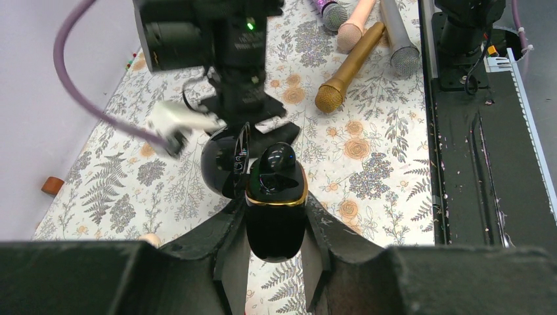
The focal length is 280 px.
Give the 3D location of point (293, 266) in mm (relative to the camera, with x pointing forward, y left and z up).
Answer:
(42, -2, -16)

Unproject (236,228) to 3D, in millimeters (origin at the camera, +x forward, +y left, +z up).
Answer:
(94, 14, -22)

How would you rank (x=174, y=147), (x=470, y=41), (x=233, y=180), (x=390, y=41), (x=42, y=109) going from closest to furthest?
(x=233, y=180) → (x=174, y=147) → (x=470, y=41) → (x=390, y=41) → (x=42, y=109)

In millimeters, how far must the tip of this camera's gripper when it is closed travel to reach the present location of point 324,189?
306

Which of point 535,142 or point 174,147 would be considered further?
point 535,142

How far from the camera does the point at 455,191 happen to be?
396 mm

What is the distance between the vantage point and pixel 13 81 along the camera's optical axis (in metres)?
0.52

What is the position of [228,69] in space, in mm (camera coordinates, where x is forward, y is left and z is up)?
(284, 52, 92)

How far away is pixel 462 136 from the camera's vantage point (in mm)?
432

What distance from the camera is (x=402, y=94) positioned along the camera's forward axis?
497 mm

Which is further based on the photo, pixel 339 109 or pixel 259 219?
pixel 339 109

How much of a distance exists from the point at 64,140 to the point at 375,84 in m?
0.67

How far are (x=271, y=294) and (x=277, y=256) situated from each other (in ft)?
0.97

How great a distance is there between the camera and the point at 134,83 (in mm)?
704

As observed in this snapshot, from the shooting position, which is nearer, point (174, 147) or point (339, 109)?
point (174, 147)

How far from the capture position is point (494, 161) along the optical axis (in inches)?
15.73

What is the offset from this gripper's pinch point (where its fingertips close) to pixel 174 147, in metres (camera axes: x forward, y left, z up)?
(0.138, 0.105, 0.031)

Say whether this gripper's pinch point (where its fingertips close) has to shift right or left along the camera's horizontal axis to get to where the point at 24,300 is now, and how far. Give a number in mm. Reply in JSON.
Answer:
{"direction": "left", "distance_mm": 25}

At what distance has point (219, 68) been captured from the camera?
0.29 m

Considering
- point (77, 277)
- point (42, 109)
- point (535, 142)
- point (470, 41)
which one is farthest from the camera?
point (42, 109)

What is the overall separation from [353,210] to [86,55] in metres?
0.69

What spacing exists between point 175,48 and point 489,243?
425 mm

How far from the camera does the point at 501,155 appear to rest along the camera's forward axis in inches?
15.82

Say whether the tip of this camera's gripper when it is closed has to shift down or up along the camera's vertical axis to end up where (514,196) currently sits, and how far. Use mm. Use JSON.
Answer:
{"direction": "down", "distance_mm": 29}

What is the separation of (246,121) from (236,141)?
0.21 m

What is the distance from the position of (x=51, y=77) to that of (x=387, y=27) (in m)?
0.70

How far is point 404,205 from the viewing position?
1.323 ft
